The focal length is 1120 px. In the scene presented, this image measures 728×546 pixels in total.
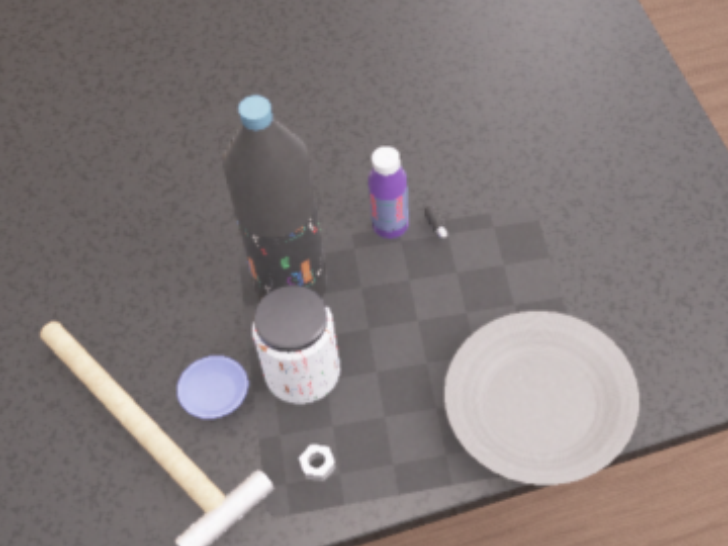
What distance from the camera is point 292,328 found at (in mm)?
1183

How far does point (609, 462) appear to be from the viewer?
1.183 m

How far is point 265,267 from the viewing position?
126.7 centimetres

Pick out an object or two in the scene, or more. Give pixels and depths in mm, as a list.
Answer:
- hammer (162, 449): 1226 mm
- plate (540, 397): 1254 mm
- bottle (389, 195): 1322 mm

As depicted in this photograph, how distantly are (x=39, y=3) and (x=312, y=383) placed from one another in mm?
778

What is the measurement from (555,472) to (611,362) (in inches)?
5.97

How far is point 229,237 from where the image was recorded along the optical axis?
55.50 inches

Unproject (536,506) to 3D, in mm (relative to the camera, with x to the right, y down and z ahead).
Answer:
(296, 400, 1898)

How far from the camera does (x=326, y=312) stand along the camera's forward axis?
3.914 feet

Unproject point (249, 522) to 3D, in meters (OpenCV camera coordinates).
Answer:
(-0.120, 0.264, 1.200)

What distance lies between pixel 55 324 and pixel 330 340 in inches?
13.31

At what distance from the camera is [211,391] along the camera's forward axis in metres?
1.286

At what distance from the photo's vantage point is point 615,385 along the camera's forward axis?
4.084ft

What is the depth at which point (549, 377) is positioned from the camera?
1268mm

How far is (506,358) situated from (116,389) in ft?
1.438
